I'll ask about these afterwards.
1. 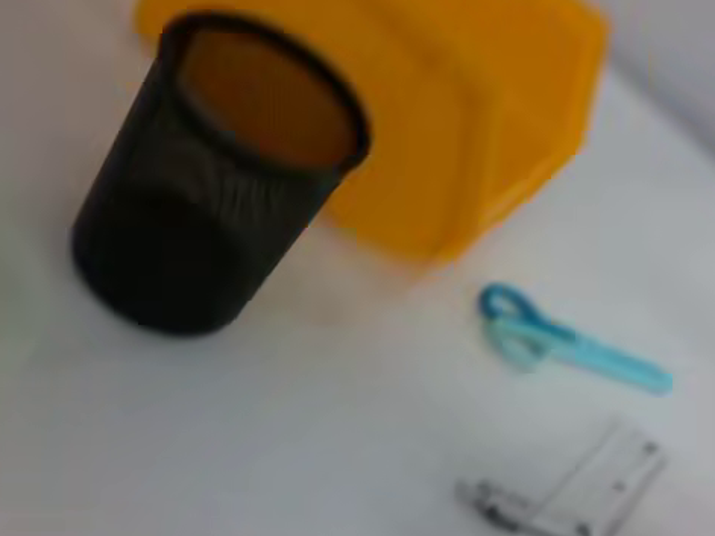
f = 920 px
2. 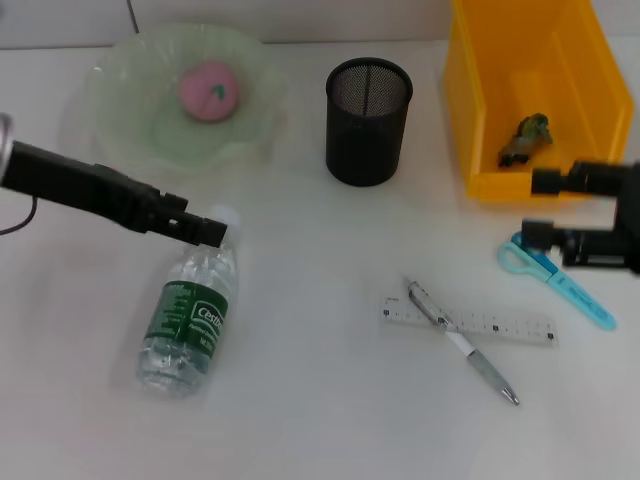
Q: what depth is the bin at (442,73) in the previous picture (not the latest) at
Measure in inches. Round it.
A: 15
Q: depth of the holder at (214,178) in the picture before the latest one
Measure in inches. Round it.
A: 12
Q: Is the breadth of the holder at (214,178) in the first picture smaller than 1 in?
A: Nope
